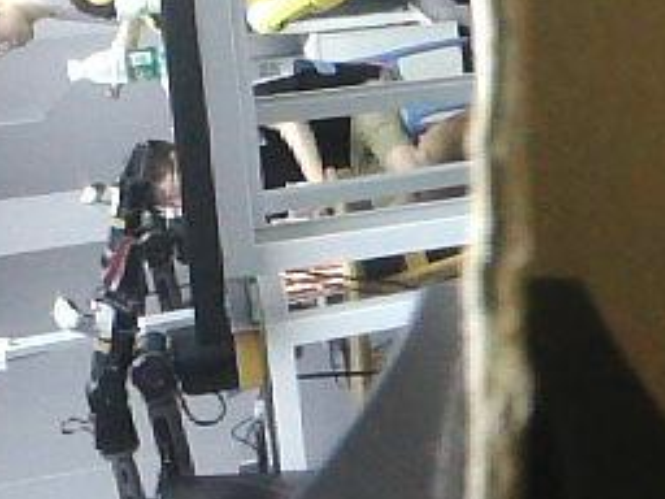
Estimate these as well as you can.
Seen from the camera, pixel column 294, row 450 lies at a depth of 224 centimetres.
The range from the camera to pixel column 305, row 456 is 225 centimetres.
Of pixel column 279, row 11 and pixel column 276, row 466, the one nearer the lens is pixel column 276, row 466.
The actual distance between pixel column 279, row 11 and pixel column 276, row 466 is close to 155 centimetres.
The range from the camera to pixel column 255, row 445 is 237 centimetres.
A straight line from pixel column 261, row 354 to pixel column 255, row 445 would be 25 centimetres long.
